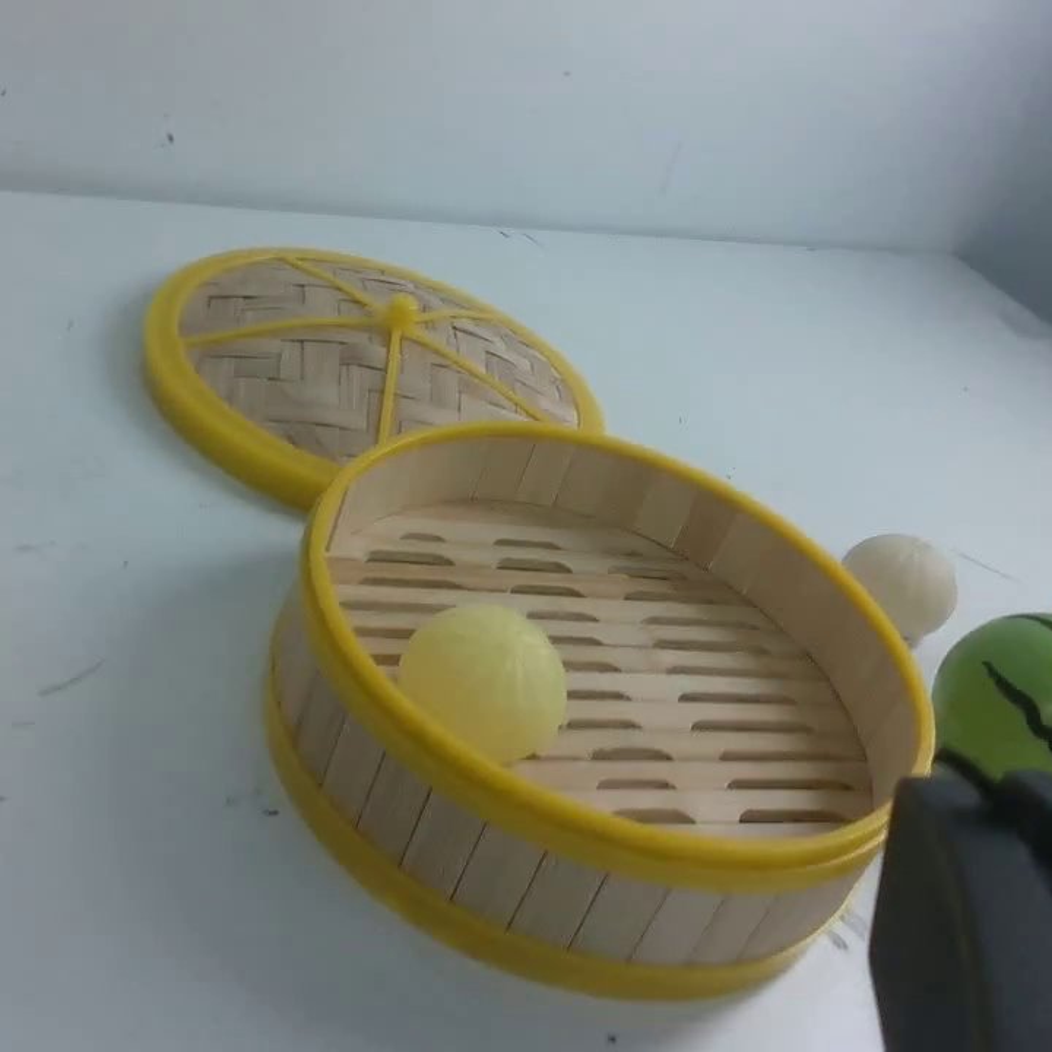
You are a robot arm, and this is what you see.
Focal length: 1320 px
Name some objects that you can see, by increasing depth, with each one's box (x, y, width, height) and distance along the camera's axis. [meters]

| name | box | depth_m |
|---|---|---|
| pale yellow round food | [397, 605, 170, 158] | 0.402 |
| round bamboo steamer basket | [266, 424, 668, 574] | 0.449 |
| woven bamboo steamer lid | [145, 248, 457, 260] | 0.575 |
| small white ball | [842, 535, 115, 109] | 0.579 |

